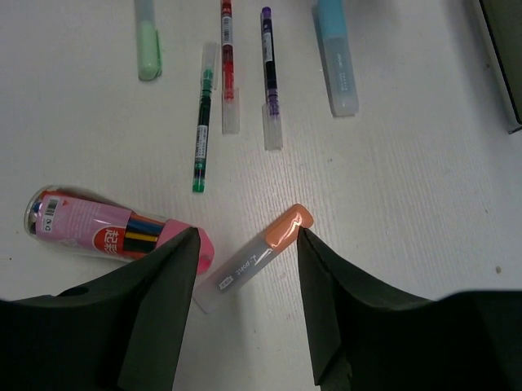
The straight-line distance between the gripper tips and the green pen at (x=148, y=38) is 0.225 m.
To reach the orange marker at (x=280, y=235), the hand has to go right.
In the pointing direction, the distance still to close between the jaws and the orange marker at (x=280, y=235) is 0.062 m.
